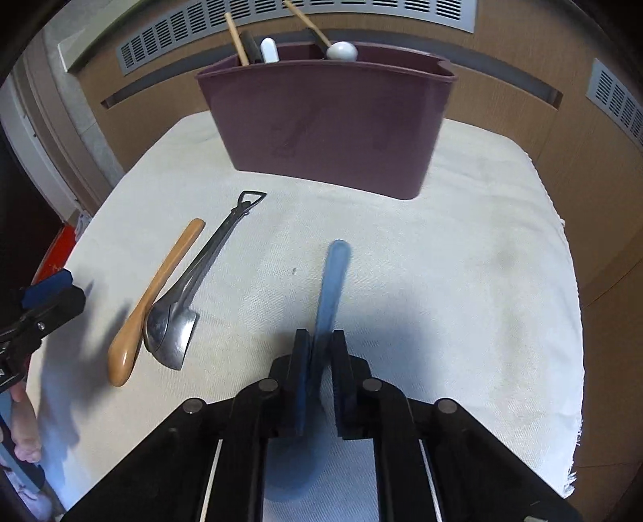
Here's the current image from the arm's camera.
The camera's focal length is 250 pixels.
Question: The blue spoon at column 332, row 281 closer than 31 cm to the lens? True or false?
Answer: True

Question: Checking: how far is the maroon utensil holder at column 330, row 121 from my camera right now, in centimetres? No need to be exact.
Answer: ~14 cm

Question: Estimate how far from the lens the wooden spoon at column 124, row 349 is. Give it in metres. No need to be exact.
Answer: ~0.12 m

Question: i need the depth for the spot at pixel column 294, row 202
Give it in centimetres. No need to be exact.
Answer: ~19 cm

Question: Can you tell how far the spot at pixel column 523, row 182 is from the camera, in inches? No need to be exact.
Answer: ~7 in

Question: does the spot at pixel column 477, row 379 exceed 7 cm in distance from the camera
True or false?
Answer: True

